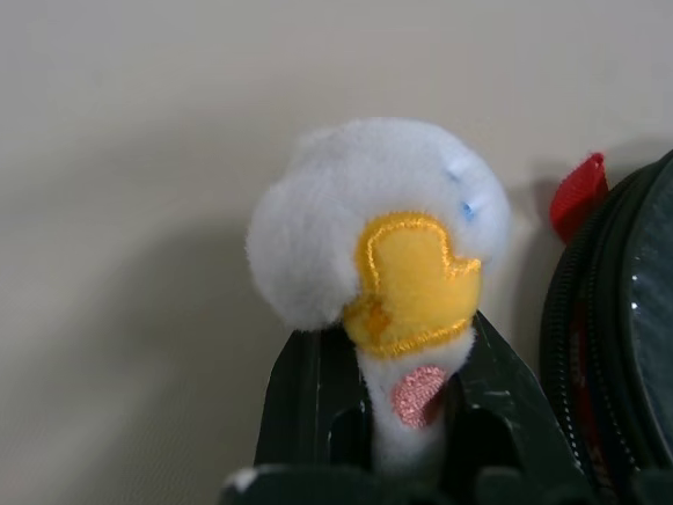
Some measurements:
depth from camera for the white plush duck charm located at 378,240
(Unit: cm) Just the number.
6.3
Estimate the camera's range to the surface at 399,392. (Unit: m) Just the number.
0.063
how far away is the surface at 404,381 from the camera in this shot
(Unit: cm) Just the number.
6.3
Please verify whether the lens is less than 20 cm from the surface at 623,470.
Yes.
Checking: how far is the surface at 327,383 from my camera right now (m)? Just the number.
0.061
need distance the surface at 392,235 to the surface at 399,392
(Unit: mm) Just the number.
21
